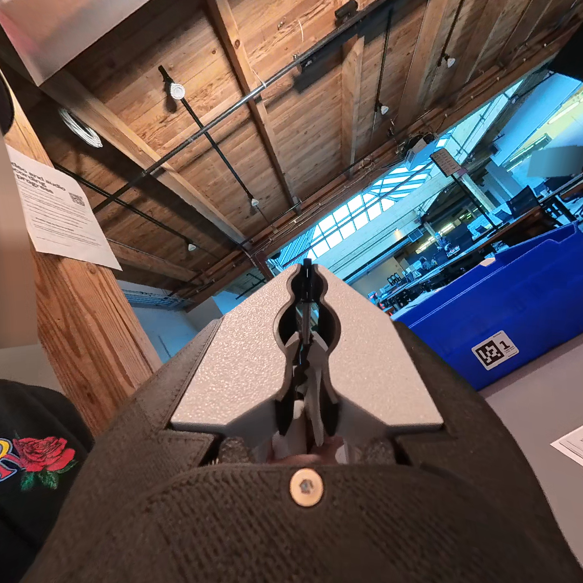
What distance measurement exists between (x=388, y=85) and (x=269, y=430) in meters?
5.422

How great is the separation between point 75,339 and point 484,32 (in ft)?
20.709

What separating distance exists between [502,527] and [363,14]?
11.616 feet

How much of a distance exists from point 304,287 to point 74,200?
1240 mm

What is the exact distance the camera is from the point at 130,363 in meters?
0.805

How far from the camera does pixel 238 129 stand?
3391 mm

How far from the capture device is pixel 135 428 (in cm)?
6.5

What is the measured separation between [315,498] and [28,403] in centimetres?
39.1

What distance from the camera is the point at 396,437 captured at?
0.061 m

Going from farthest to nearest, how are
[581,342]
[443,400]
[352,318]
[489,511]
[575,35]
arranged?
[575,35] > [581,342] > [352,318] > [443,400] > [489,511]

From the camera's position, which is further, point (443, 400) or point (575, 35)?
point (575, 35)

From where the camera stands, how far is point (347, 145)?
461.1 cm

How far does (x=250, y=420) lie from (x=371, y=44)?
458.6 centimetres

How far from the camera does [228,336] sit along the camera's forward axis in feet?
0.291

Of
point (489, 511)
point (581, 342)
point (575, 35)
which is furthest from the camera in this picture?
point (575, 35)

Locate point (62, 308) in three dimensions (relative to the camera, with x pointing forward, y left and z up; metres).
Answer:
(0.799, 0.617, -0.050)

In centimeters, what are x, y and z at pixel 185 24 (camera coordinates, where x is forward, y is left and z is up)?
(225.8, 82.0, 207.4)

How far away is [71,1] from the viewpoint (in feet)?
4.031

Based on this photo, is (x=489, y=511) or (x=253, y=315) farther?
(x=253, y=315)

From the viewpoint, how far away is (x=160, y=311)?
4.969 m

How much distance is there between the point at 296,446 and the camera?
22.1 cm

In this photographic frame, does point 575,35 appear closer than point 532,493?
No

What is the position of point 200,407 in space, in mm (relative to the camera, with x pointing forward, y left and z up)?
(68, 21, -28)
